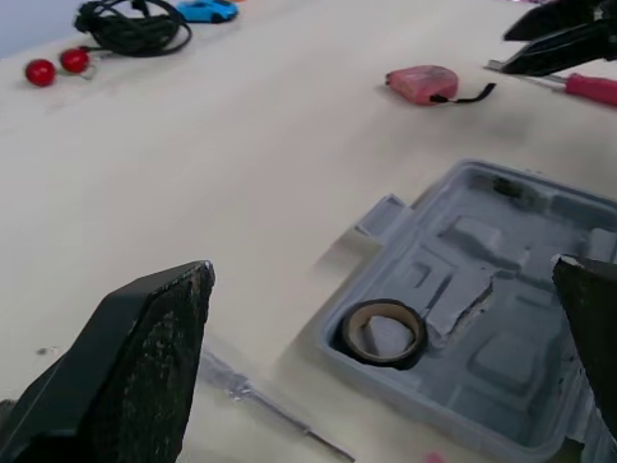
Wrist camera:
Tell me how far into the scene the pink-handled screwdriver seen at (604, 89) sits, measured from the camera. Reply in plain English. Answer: Looking through the camera, the pink-handled screwdriver seen at (604, 89) is about 17.7 inches away.
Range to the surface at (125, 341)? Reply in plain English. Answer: The estimated depth of the surface at (125, 341) from the camera is 2.6 inches.
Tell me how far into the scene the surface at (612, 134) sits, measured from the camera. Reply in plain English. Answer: The camera sees the surface at (612, 134) at a depth of 16.0 inches.
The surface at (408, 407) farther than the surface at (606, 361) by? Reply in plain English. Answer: Seen from the camera, the surface at (408, 407) lies further off than the surface at (606, 361) by about 5.7 inches.
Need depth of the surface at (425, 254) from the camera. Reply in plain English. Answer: In camera coordinates, the surface at (425, 254) has a depth of 11.6 inches.
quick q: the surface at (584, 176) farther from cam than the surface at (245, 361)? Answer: yes
